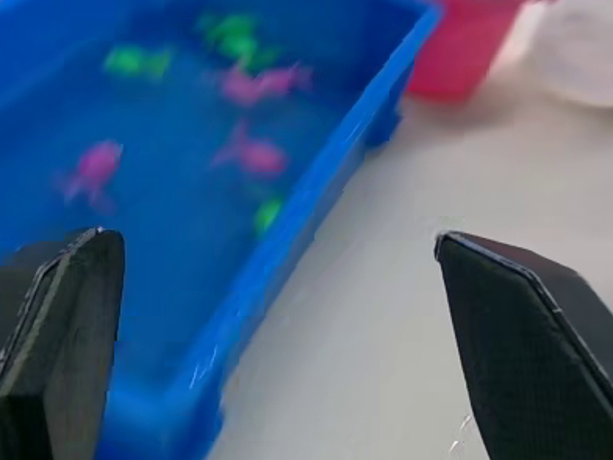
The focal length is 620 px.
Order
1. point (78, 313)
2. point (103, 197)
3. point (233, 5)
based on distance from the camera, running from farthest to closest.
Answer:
point (233, 5) > point (103, 197) > point (78, 313)

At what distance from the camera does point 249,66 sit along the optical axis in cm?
38.6

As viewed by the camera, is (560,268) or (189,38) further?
(189,38)

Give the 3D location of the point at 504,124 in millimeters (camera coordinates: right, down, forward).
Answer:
(137, -74, 440)

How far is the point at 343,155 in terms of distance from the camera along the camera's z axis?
0.249 meters

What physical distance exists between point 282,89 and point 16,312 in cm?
33.1

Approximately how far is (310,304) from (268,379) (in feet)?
0.142

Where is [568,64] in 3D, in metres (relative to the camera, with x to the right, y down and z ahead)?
(0.197, -0.125, 0.475)

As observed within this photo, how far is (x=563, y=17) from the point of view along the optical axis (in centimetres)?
45.8

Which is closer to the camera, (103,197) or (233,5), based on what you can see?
(103,197)

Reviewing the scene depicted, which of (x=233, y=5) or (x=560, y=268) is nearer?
(x=560, y=268)

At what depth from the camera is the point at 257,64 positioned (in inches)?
15.29

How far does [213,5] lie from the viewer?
0.398m

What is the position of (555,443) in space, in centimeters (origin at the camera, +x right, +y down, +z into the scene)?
(2.7, 2.3, 6.9)

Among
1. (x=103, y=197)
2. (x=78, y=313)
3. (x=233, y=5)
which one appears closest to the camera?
(x=78, y=313)

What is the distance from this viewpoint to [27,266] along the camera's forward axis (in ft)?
0.228

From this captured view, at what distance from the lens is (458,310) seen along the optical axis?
0.093m

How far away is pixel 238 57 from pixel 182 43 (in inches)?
1.63

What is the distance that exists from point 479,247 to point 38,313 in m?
0.056

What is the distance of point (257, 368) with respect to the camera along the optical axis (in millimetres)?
262

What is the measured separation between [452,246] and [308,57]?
319 mm

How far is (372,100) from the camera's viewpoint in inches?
10.70
